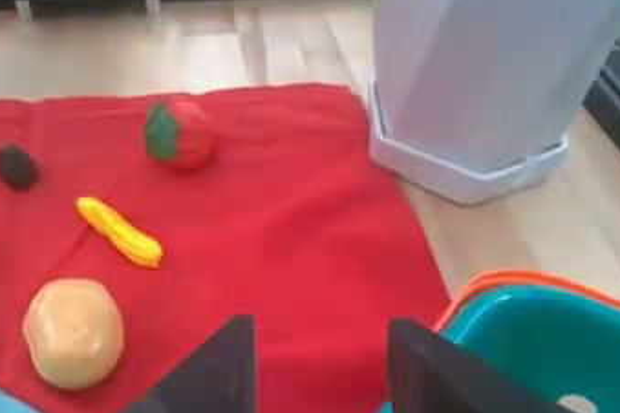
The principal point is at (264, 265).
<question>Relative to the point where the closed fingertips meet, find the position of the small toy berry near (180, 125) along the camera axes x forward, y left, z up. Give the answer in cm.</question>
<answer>(23.9, 5.8, 9.8)</answer>
